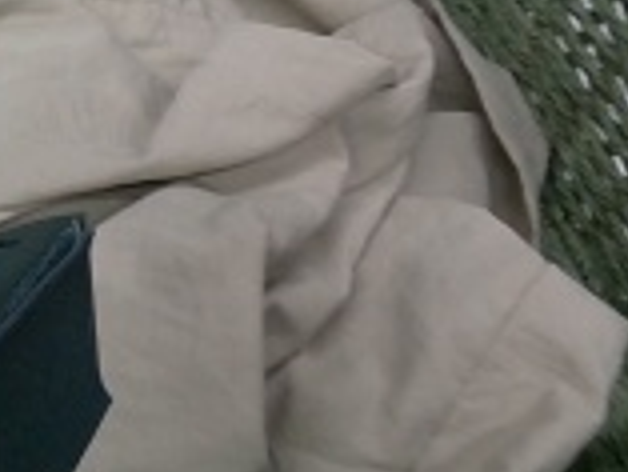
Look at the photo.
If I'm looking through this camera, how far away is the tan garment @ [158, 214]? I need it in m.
0.170 m
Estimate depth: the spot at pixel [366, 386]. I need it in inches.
7.0 in
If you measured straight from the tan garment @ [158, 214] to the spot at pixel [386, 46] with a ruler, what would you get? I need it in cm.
10.3 cm
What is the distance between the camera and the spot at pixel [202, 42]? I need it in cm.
24.0 cm
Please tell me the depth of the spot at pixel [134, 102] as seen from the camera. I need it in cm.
20.7 cm
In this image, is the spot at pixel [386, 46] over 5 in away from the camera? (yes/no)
yes
